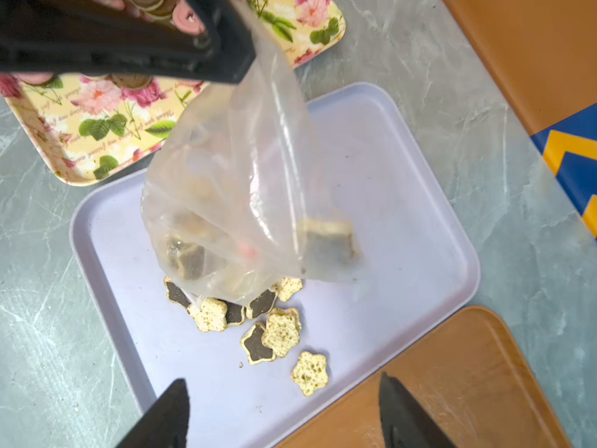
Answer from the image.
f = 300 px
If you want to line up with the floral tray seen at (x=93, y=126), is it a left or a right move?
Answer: left
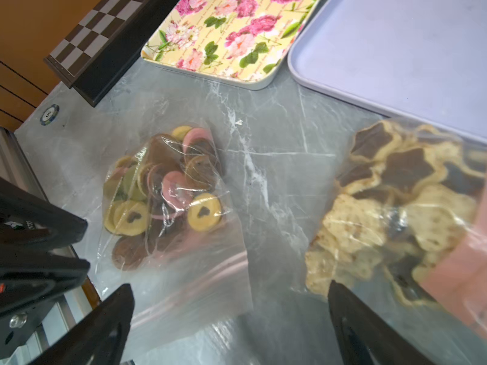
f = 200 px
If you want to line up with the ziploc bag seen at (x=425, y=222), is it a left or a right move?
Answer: right
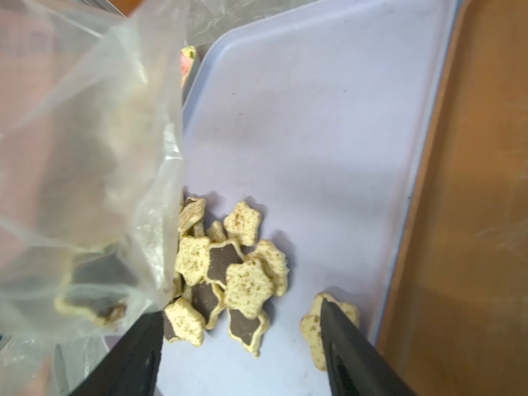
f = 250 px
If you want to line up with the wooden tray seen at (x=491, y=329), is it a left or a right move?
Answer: right
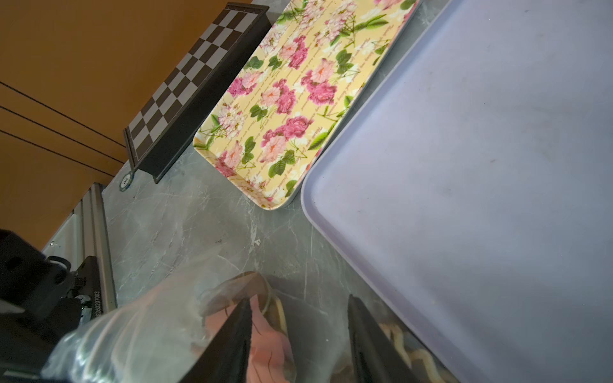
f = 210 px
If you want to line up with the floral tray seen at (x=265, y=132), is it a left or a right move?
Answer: left
